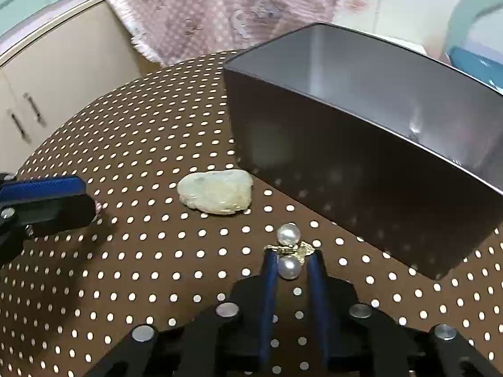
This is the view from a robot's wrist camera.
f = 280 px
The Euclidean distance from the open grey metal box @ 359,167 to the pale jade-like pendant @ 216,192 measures 3.1 inches.
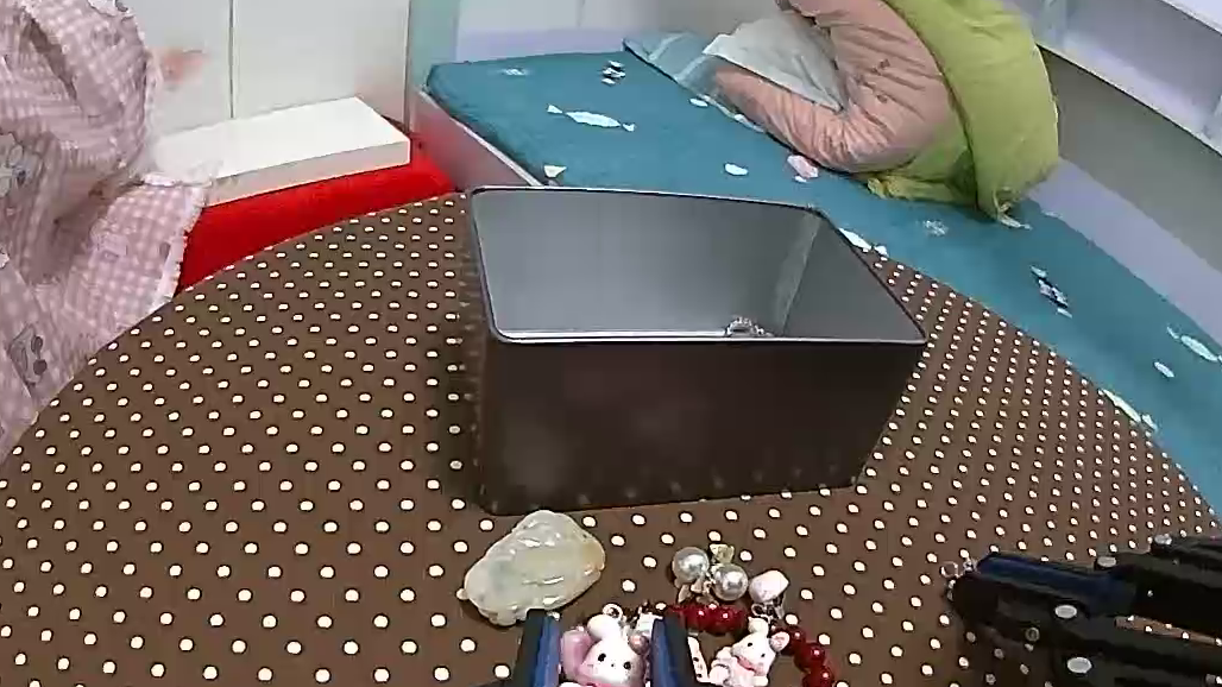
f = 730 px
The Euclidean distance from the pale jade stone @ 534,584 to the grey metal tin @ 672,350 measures 3.0 inches.
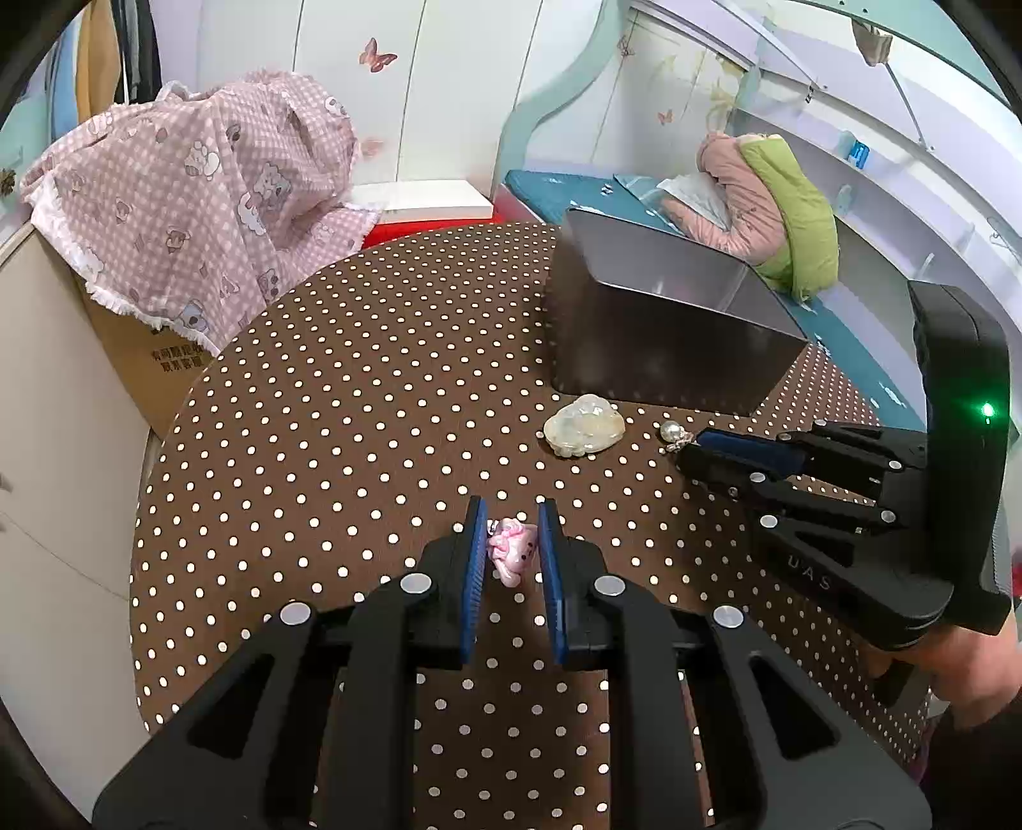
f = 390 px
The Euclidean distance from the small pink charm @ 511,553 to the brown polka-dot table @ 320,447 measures 3.8 inches.
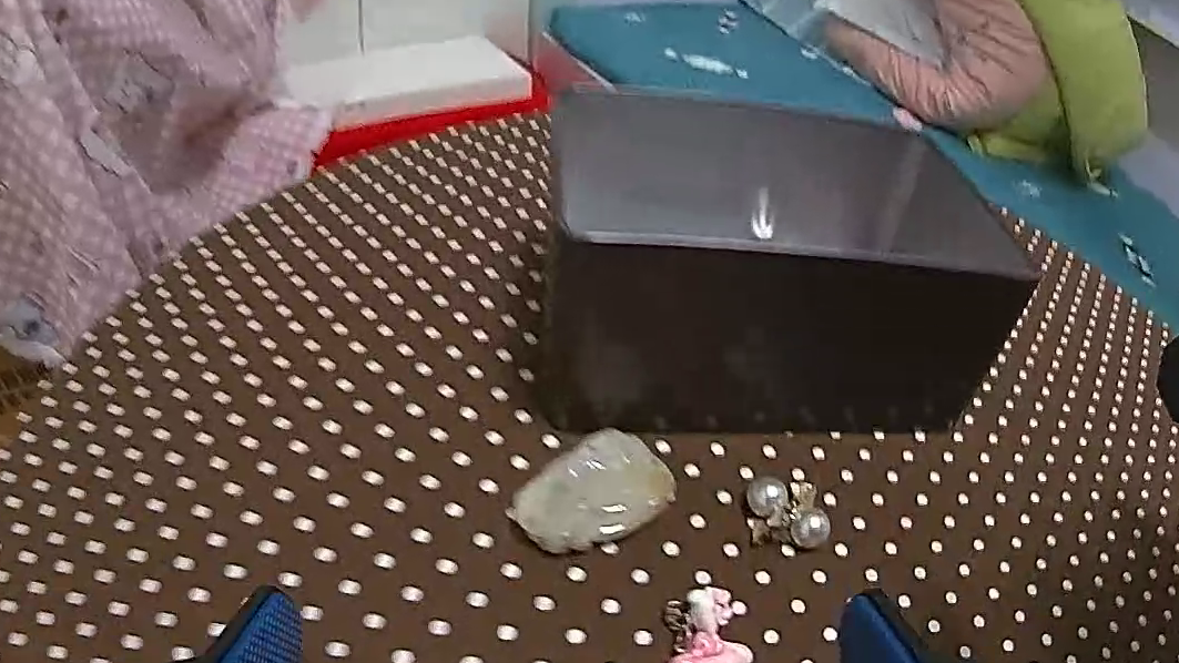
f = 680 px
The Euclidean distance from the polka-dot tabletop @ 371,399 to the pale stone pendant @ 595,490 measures 3.0 inches.
